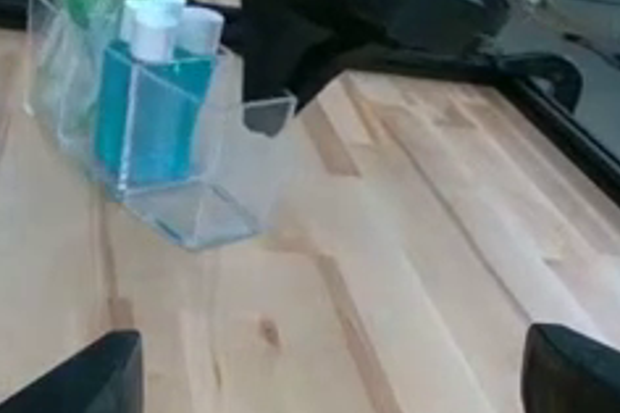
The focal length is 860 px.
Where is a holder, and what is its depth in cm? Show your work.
Position in the image: (182, 151)
Opposite edges: (29, 88), (284, 177)
Size in the image = √((284 - 29)² + (177 - 88)²) = 270 px
Actual size ≈ 16.0 cm
Depth = focal length · actual size / size in the image = 860 · 16.0 / 270 = 51.0 cm
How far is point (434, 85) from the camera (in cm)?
73.5
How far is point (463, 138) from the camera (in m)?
0.64
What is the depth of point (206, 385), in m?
0.35
